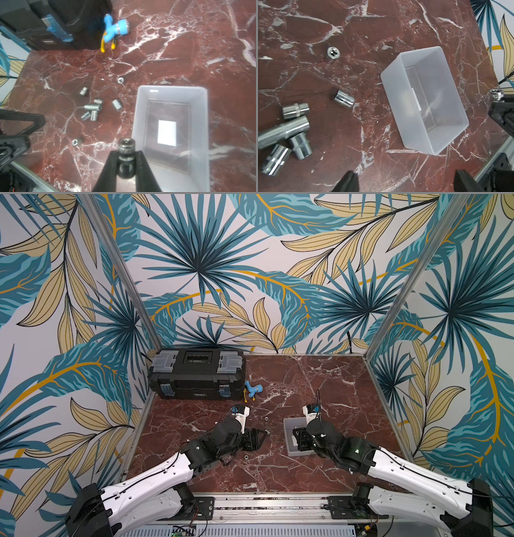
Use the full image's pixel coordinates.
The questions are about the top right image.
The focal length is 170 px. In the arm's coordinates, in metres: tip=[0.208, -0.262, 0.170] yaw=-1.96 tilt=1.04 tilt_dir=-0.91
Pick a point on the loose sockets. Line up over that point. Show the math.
Loose sockets: at (282, 132)
Where the gripper would land: (323, 165)
Error right in the picture ~ -0.051 m
Error up in the picture ~ 0.032 m
Picture right, in the arm's axes = (cos(yaw), sin(yaw)) = (cos(-1.96), sin(-1.96)) = (-0.379, -0.925)
Picture up, in the arm's axes = (-sin(yaw), cos(yaw)) = (0.925, -0.379)
Move = error right * picture right + error up * picture up = -0.051 * (-0.379, -0.925) + 0.032 * (0.925, -0.379) = (0.049, 0.035) m
New position = tip + move = (0.208, -0.262) + (0.049, 0.035) = (0.257, -0.227) m
Distance to move = sqrt(0.049**2 + 0.035**2) = 0.060 m
Lined up before the move (within 0.02 m)? 0.060 >= 0.02, so no
